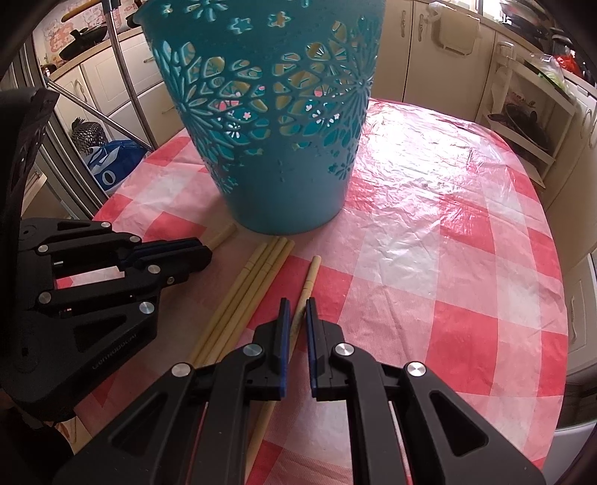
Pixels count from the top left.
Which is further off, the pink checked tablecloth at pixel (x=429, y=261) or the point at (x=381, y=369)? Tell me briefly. I think the pink checked tablecloth at pixel (x=429, y=261).
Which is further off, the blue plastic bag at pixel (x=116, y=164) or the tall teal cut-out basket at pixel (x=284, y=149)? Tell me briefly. I think the blue plastic bag.
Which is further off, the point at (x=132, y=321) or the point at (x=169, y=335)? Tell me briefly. I think the point at (x=169, y=335).
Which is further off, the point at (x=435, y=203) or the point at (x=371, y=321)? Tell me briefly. I think the point at (x=435, y=203).
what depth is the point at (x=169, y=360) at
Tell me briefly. Looks like 115 mm.
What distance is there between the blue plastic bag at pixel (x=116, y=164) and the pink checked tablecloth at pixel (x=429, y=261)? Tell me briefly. ~769 mm
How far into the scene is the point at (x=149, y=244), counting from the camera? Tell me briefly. The depth is 119 mm.
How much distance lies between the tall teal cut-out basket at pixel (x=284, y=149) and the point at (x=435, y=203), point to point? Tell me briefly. That's roughly 147 mm.
